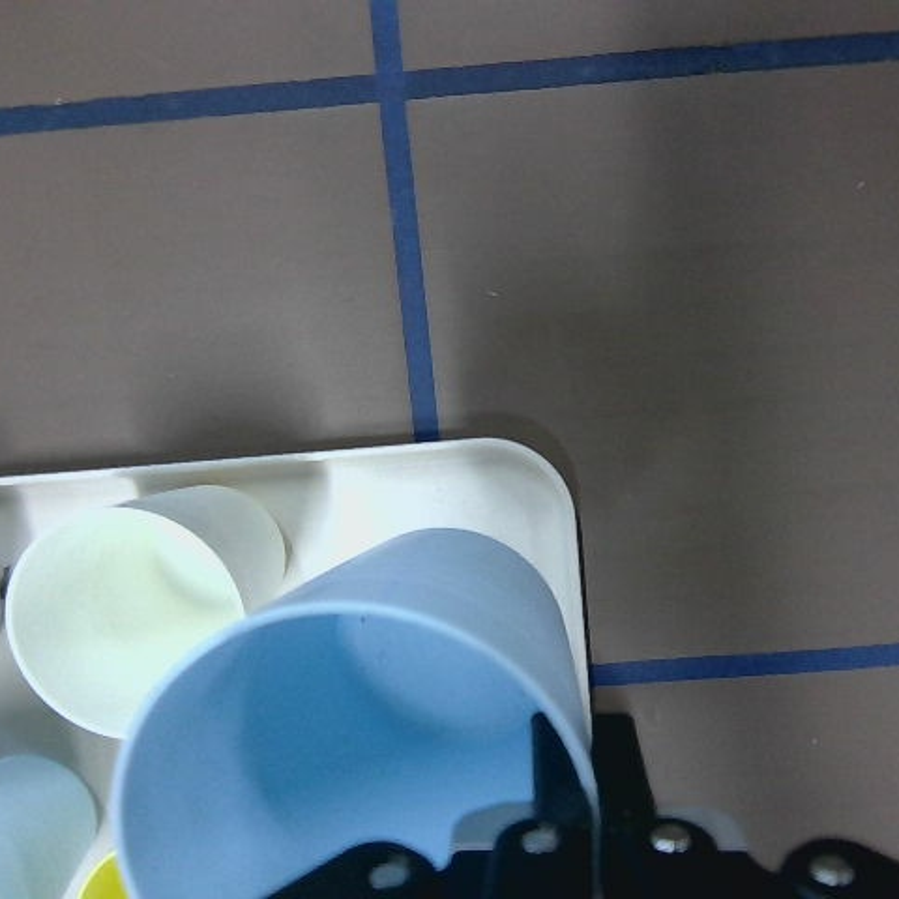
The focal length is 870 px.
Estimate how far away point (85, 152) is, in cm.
32.2
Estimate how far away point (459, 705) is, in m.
0.213
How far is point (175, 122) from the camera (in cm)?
32.0
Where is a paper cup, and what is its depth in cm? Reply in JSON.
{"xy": [133, 581], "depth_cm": 32.9}
